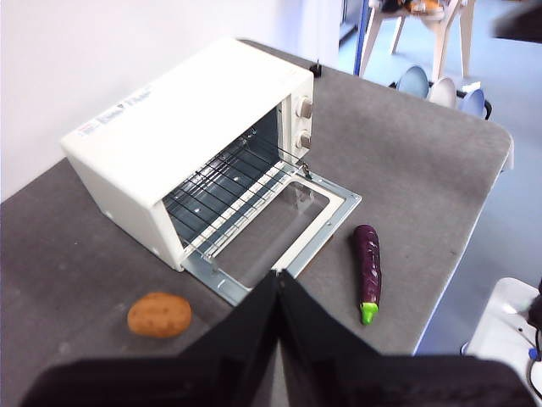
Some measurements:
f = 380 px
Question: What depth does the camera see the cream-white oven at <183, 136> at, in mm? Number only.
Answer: 552

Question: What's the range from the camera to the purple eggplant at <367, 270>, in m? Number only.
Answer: 0.605

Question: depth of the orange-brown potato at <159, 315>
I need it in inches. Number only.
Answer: 21.7

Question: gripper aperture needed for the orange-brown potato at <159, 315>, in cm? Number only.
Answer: 6.5

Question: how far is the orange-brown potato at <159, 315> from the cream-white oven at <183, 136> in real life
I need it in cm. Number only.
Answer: 26.0

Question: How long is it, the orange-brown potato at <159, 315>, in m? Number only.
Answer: 0.094

